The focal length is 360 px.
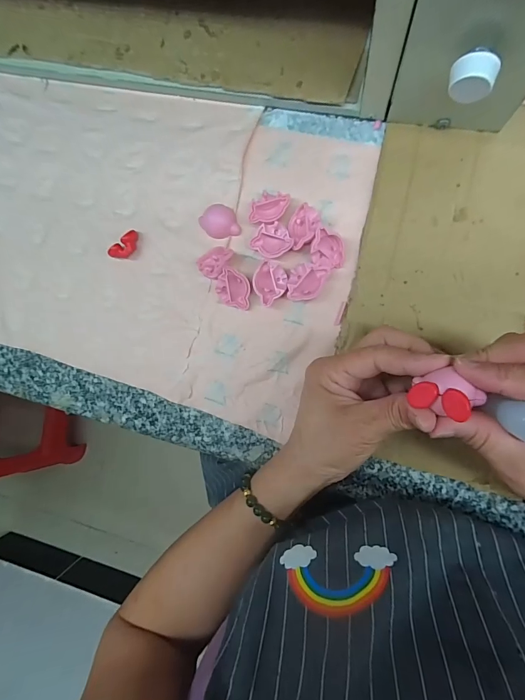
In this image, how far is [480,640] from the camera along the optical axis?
0.577ft

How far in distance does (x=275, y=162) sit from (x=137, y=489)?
1188 mm

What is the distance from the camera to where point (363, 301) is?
291mm

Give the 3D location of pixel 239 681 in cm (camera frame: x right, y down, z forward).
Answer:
(-1.1, 16.1, 17.4)

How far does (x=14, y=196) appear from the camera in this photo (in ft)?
1.141

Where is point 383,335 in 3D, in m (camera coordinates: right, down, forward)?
(0.084, -0.010, 0.250)

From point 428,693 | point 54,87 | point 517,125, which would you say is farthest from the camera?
point 54,87

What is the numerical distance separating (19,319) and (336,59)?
365 millimetres

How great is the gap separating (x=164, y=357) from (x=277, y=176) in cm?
18.6

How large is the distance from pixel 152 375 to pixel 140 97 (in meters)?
0.253

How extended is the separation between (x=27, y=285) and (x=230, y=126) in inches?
9.60

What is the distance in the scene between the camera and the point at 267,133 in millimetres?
310

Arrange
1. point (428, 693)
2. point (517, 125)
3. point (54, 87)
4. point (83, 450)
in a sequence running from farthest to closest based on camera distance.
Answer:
point (83, 450) > point (54, 87) > point (517, 125) > point (428, 693)

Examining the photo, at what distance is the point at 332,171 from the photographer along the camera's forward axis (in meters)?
0.301

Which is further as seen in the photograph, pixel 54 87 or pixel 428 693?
pixel 54 87

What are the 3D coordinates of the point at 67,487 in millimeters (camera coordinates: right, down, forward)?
(-646, 455, 1191)

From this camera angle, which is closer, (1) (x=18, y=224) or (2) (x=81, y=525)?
(1) (x=18, y=224)

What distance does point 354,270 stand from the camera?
0.298 metres

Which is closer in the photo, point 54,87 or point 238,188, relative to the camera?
point 238,188

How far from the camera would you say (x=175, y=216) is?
32.2 centimetres

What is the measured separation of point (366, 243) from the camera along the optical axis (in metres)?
0.292

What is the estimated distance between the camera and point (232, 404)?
0.314 metres

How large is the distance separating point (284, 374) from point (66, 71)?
347 millimetres
